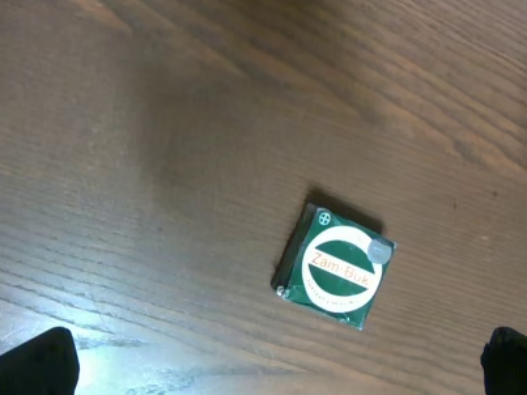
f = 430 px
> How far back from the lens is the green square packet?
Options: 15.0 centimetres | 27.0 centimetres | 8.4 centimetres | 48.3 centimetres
27.0 centimetres
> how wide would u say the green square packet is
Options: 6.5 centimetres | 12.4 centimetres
6.5 centimetres
